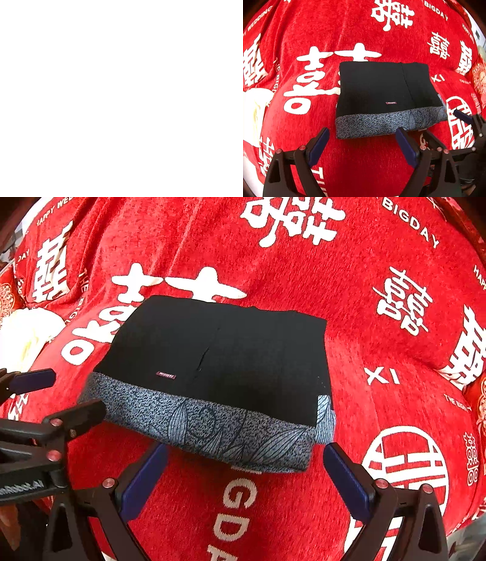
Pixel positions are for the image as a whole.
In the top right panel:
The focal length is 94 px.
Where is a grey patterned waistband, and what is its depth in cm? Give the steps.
Location: (379, 125)
Edge pixels: (390, 112), (392, 134)
Size in the image = √((392 − 390)² + (134 − 112)²) = 22 px
Actual size ≈ 3.8 cm
Depth = focal length × actual size ÷ size in the image = 94 × 3.8 ÷ 22 = 16.2 cm
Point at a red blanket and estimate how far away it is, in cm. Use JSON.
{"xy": [349, 30], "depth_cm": 25.8}
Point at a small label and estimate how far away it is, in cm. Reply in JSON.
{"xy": [390, 103], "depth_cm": 17.8}
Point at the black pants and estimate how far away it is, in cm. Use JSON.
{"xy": [379, 86], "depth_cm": 19.7}
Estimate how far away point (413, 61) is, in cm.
37.4
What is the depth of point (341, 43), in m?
0.287
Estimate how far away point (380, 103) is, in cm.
17.5
